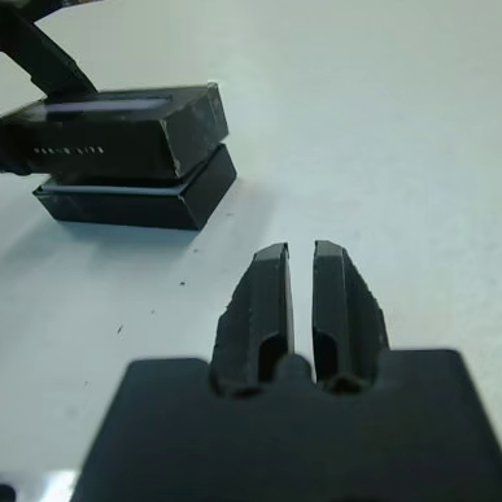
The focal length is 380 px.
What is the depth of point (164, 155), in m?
0.17
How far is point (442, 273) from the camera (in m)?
0.15
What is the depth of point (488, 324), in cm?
13.3
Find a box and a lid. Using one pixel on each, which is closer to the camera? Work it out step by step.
Box: pixel (136, 199), depth ≈ 19.6 cm
Lid: pixel (123, 130), depth ≈ 17.4 cm
Comparison: 17.4 < 19.6
Closer to the camera: lid
